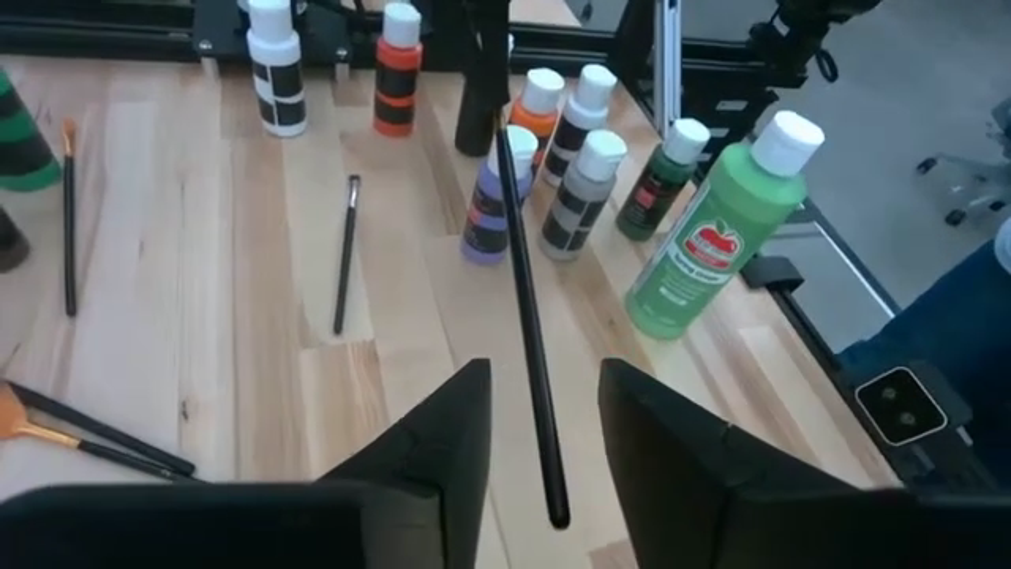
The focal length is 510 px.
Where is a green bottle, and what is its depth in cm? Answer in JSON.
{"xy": [752, 190], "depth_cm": 26.5}
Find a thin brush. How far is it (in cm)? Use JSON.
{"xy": [68, 120], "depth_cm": 36.3}
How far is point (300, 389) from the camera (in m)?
0.286
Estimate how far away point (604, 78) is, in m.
0.375
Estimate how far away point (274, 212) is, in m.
0.357
